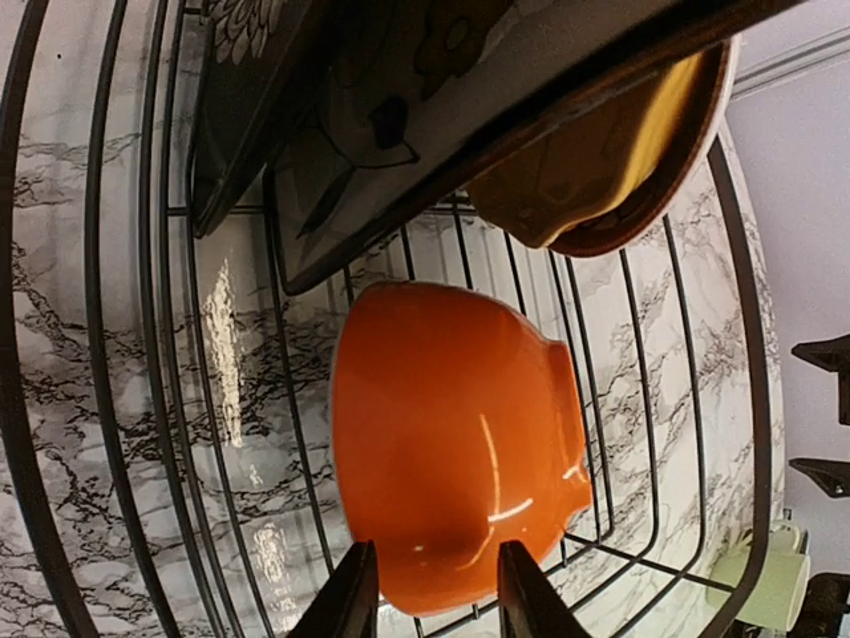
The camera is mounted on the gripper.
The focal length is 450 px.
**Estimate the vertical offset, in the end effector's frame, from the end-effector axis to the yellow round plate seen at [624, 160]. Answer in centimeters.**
up by 8.4

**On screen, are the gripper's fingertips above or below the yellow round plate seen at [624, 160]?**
below

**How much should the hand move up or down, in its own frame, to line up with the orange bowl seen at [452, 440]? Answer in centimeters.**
up by 2.0

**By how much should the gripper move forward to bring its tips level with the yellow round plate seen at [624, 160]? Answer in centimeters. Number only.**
4.5

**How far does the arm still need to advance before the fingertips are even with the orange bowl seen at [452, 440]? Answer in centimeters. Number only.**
2.1

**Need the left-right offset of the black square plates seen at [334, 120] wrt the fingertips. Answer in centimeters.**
left by 3.0

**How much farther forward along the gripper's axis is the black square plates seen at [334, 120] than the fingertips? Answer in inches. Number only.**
2.8

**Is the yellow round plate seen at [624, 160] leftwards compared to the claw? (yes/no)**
no

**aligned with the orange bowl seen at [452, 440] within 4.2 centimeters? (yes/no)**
yes

